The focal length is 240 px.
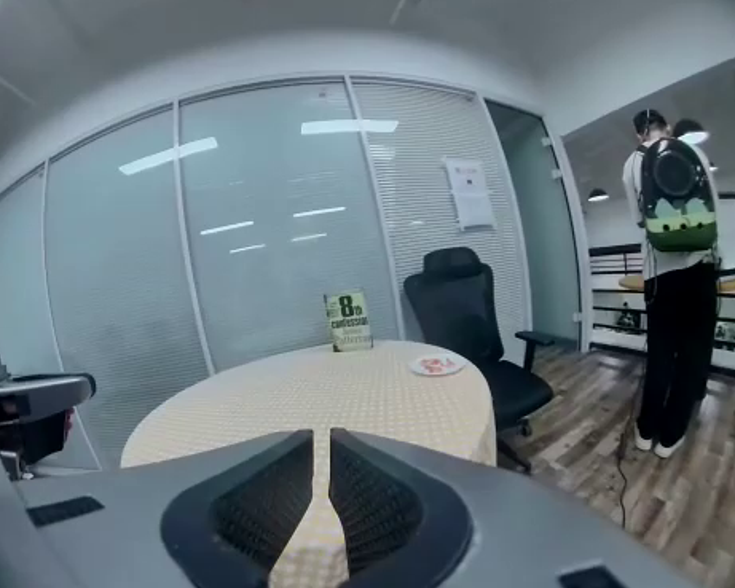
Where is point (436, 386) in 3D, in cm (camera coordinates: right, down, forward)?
(17.1, 22.0, 56.4)

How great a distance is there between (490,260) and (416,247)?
0.580 m

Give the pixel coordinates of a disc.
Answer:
(436, 367)

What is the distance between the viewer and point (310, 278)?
4.134 feet

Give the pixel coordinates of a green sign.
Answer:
[351,322]

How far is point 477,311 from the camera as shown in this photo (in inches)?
52.35

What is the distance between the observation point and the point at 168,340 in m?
1.002

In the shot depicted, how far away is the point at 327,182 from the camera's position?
1294 mm

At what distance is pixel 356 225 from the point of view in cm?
134.3

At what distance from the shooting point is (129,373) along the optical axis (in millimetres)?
910

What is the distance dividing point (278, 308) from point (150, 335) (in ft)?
2.433

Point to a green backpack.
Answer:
[678,212]

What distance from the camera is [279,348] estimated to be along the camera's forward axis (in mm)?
1204

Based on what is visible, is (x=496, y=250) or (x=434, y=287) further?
(x=496, y=250)

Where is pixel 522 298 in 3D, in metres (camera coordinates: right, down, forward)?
(1.165, 0.021, 1.729)

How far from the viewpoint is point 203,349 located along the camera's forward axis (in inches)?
41.96

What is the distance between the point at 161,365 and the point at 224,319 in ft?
1.508

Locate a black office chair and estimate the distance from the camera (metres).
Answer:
[463,305], 1.333 metres

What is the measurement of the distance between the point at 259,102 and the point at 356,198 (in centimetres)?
85.5
